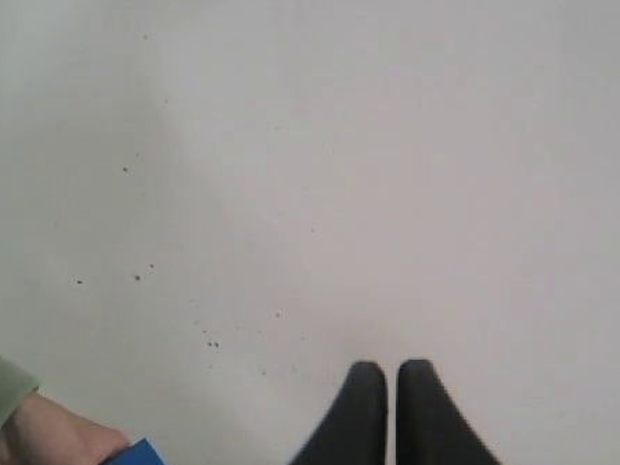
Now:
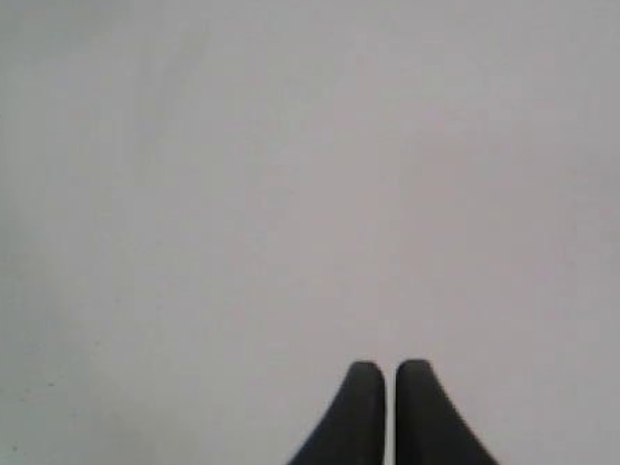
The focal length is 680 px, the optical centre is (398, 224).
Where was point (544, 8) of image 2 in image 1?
out of view
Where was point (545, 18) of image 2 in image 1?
out of view
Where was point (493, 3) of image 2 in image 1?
out of view
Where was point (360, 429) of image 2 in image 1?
on the gripper
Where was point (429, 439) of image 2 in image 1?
on the gripper
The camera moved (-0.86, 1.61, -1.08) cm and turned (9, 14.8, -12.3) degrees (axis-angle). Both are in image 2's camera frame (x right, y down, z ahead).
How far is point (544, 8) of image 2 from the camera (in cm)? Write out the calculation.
In image 1: out of view, so can't triangulate
Depth by eye ≈ 39.1 cm
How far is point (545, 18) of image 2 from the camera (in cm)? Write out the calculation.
In image 1: out of view, so can't triangulate
Depth by eye ≈ 39.0 cm
